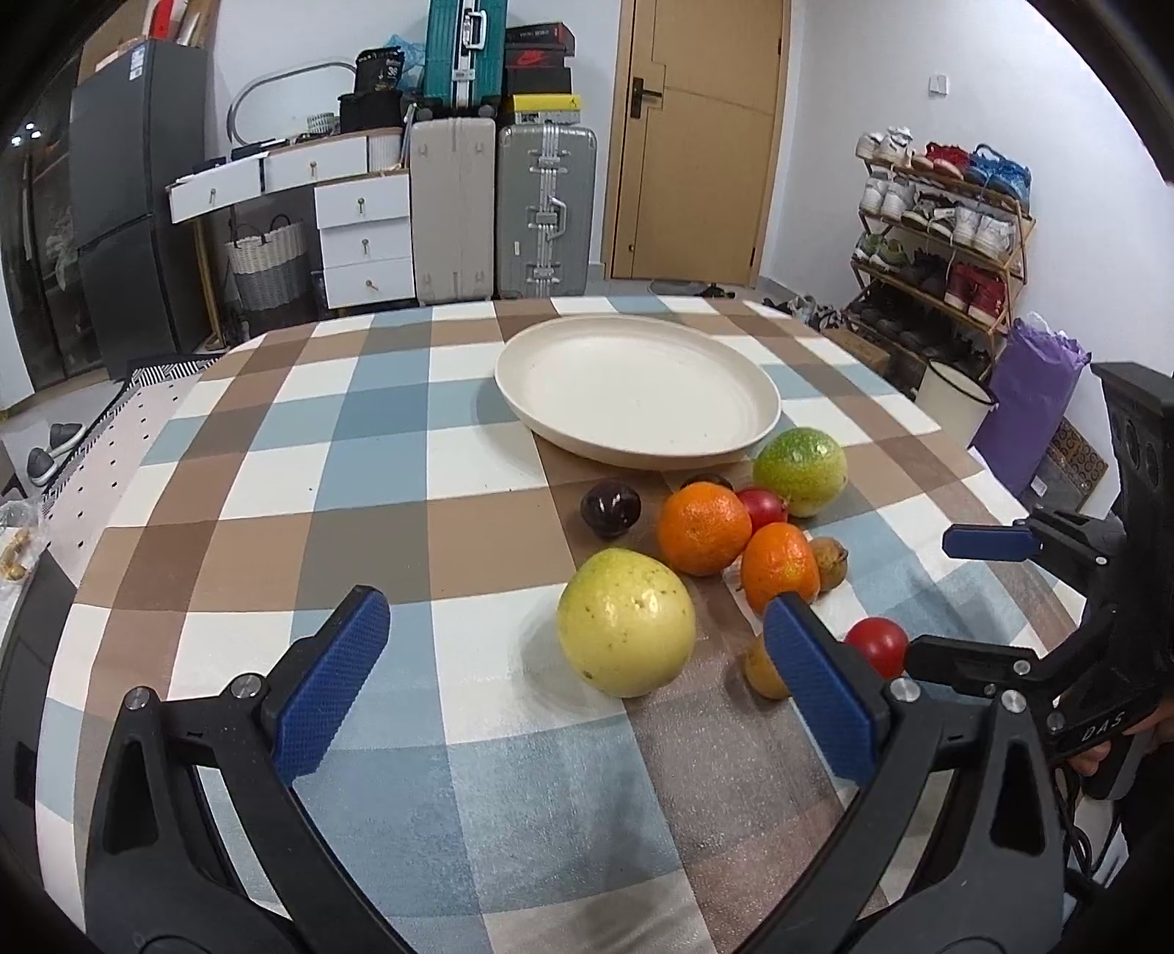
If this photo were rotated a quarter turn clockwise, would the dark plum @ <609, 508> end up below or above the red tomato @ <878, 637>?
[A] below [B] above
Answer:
[B] above
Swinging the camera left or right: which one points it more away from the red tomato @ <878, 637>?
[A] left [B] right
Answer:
[A] left
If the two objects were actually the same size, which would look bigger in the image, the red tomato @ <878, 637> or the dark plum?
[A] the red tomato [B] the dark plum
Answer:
[A] the red tomato
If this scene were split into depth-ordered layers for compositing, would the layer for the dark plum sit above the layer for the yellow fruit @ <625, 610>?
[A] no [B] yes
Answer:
[A] no
